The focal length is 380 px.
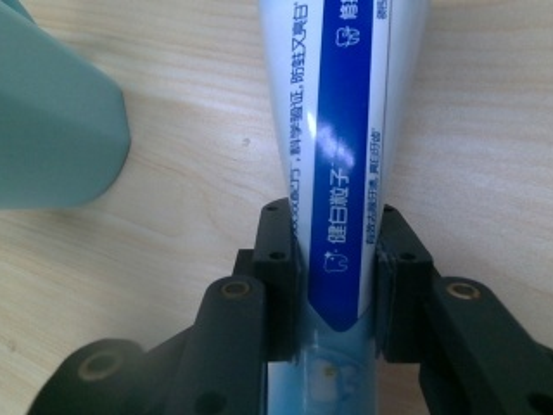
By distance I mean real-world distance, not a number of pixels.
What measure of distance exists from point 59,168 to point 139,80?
61 mm

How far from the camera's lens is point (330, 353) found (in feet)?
0.273

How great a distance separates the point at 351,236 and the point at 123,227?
13.5cm

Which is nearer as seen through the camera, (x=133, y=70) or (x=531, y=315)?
(x=531, y=315)

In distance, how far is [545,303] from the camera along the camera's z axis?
122 mm

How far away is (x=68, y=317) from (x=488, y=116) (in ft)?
0.686

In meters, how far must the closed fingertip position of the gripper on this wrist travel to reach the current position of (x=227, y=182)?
0.067

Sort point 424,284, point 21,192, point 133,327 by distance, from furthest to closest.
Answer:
point 133,327 > point 21,192 > point 424,284

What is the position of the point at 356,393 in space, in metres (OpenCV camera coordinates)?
(0.018, 0.042, 0.084)

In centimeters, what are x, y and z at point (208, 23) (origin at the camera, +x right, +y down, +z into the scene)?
(-3.2, -8.6, 17.6)

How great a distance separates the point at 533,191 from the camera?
0.126 m

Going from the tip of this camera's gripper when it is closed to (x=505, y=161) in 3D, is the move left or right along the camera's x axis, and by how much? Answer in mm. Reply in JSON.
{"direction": "right", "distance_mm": 68}

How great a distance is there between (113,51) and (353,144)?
16.6 centimetres

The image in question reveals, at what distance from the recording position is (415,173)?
5.50 inches

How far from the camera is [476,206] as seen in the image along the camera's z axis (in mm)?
132

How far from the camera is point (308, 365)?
84 mm

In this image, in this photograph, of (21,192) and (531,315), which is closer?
(531,315)

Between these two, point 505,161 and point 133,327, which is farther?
point 133,327

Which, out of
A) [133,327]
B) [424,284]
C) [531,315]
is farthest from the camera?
[133,327]

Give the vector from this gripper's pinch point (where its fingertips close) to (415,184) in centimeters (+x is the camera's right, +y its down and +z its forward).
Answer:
(3.9, -1.7, 2.8)

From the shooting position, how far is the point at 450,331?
0.062 m

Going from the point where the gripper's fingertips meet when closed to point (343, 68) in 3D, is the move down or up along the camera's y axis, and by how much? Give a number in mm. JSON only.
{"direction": "up", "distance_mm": 36}

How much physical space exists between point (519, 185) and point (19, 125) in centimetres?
17.3

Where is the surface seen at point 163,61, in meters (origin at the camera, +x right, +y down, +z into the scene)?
(-0.054, -0.070, 0.183)

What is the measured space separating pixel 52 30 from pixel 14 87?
10.8 centimetres

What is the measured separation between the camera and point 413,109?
0.142 meters

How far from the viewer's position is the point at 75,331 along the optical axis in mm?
188
